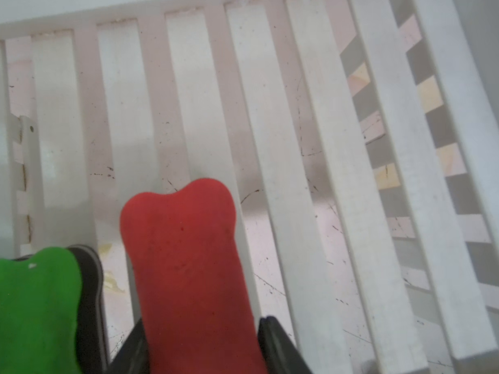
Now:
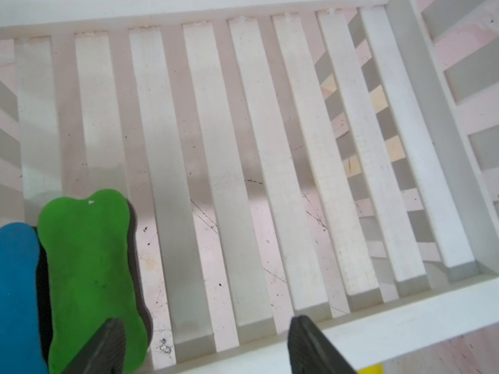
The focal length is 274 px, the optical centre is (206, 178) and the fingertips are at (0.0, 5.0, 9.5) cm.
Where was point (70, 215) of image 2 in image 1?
[5, 284]
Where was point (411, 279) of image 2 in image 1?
[475, 355]
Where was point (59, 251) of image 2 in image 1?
out of view
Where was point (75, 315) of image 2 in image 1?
out of view
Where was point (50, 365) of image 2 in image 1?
out of view
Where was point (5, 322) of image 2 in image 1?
out of view
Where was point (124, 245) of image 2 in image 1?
[72, 324]
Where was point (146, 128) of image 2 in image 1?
[117, 154]
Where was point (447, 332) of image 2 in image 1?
out of view
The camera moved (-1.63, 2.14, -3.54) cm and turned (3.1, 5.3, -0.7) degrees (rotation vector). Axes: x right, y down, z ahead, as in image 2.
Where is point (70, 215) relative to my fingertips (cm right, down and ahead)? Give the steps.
In image 1: (5, 284)
Lens distortion: small
Corrected for the turn = (5, 284) rotated by (-3.1, -5.3, 0.7) degrees = (-44, 308)
Shift in x = -44 - 70 = -114 px
Pixels from centre = -44 - 206 = -250 px
Depth = (focal length · move right - pixels from centre · move ahead) / shift = (274 · (-1.63) - (-250) · (-3.54)) / (-114) = (-446.62 - 885) / (-114) = -1331.62 / (-114) = 11.7 cm
Right of the camera = (x - centre x) · depth / focal length = (70 - 206) · 11.7 / 274 = -5.8 cm
Down from the camera = (y - centre y) · depth / focal length = (215 - 178) · 11.7 / 274 = 1.6 cm
From the fingertips = (right, down, depth) - fingertips = (-5.8, 1.6, 11.7) - (0.0, 5.0, 9.5) = (-5.8, -3.4, 2.2) cm
Would the fingertips close on that exact spot? no
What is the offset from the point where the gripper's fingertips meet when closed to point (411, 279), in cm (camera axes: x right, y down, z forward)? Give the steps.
In image 1: (475, 355)
Lens distortion: small
Corrected for the turn = (475, 355) rotated by (-3.1, -5.3, 0.7) degrees = (435, 364)
Shift in y = 364 - 279 = 85 px
Pixels from centre = 364 - 178 = 186 px
Depth = (focal length · move down - pixels from centre · move ahead) / shift = (274 · 2.14 - 186 · (-3.54)) / 85 = (586.36 - (-658.44)) / 85 = 1244.8 / 85 = 14.6 cm
Right of the camera ≈ 10.9 cm
Down from the camera ≈ 5.1 cm
From the fingertips = (right, down, depth) - fingertips = (10.9, 5.1, 14.6) - (0.0, 5.0, 9.5) = (10.9, 0.1, 5.1) cm
Would the fingertips close on that exact spot? no
